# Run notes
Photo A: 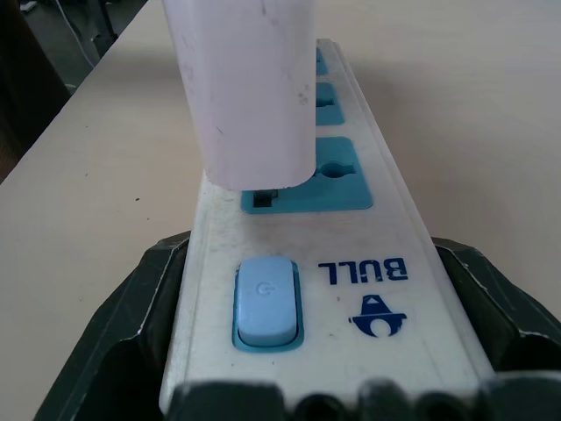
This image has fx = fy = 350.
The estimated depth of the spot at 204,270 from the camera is 7.0 cm.
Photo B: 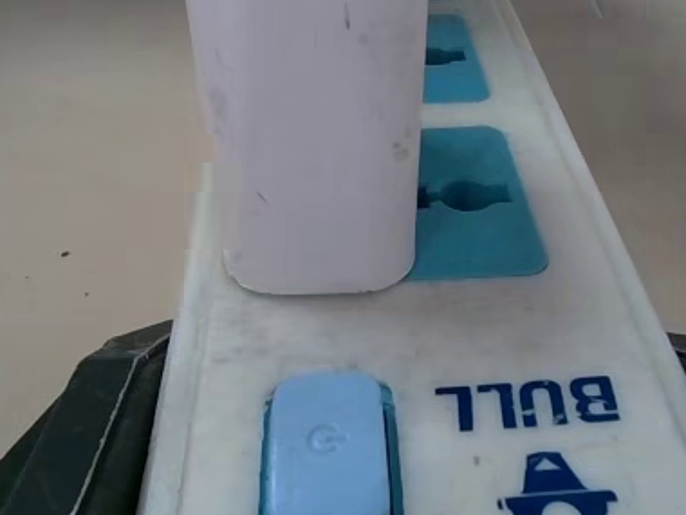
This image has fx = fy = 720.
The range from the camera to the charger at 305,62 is 6.7 cm.
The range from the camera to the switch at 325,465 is 6.4 cm.
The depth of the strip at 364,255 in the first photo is 7.2 cm.
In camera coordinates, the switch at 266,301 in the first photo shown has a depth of 6.5 cm.
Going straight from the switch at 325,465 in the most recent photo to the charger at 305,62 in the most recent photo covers 3.7 cm.
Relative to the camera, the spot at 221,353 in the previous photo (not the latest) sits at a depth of 6.0 cm.
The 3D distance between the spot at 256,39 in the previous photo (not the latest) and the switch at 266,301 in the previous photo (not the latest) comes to 4.5 cm.
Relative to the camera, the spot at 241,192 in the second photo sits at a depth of 7.5 cm.
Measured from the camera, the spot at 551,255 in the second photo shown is 8.4 cm away.
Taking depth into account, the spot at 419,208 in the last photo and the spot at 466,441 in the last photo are 3.2 cm apart.
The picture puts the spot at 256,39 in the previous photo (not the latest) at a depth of 5.5 cm.
